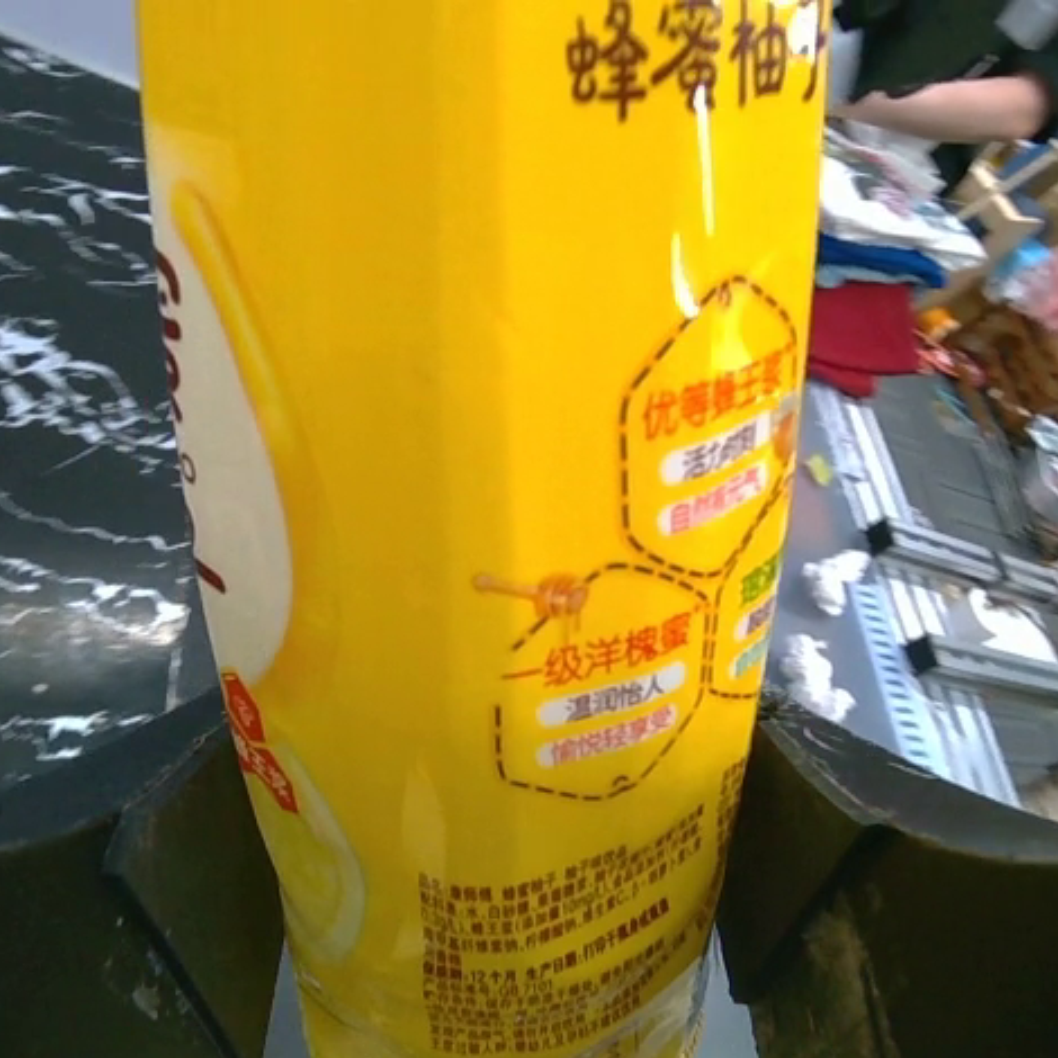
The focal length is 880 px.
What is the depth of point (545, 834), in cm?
7.9
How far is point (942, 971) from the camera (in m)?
0.06
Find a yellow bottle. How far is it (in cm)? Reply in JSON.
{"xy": [487, 248], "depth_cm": 5.7}
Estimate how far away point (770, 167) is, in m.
0.06
